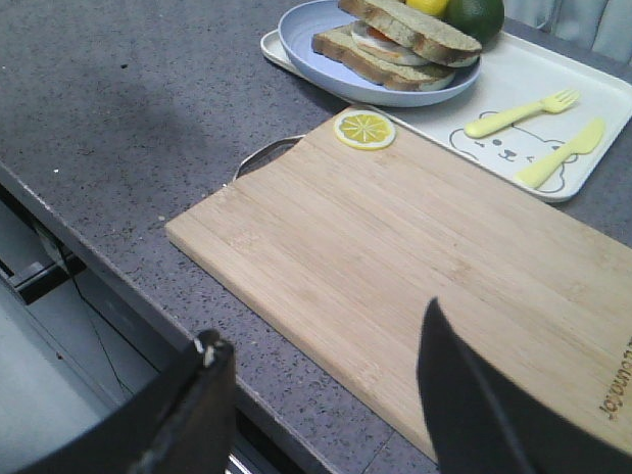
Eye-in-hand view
<question>Work out how far pixel (202,430) is from the camera's viewpoint. I need it in inches. Number only.</question>
<answer>3.6</answer>
<question>Work out how far pixel (506,337) is from the camera's viewpoint. I need it in inches. Number only.</question>
<answer>13.2</answer>
<question>Work out how far pixel (273,282) is from the camera's viewpoint. I need it in inches. Number only.</question>
<answer>13.7</answer>
<question>Work out how far pixel (93,47) is from the camera's viewpoint. I need it in inches. Number only.</question>
<answer>22.0</answer>
